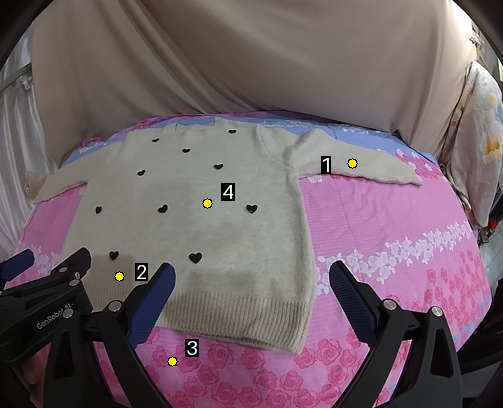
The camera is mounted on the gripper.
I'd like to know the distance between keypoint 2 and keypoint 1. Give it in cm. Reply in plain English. That's roughly 58.6 centimetres.
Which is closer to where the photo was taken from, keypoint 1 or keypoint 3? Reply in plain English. I'd say keypoint 3.
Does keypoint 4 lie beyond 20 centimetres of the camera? yes
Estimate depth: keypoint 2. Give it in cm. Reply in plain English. I'd say 24.7 centimetres.
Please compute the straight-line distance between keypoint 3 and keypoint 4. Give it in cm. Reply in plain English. They're about 27.6 centimetres apart.
